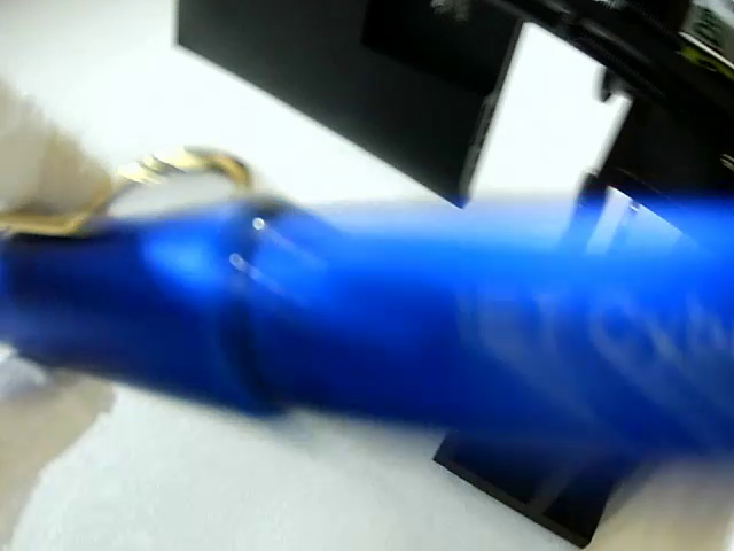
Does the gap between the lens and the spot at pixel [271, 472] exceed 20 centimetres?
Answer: yes
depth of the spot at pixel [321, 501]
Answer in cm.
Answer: 33.4 centimetres
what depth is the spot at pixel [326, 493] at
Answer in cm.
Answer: 33.8 centimetres
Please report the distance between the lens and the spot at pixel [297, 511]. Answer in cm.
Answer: 32.7 centimetres
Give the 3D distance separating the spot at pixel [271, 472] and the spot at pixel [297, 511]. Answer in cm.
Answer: 2.5 centimetres
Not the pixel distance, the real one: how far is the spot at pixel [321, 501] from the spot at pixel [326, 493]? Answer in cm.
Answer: 0.5 centimetres
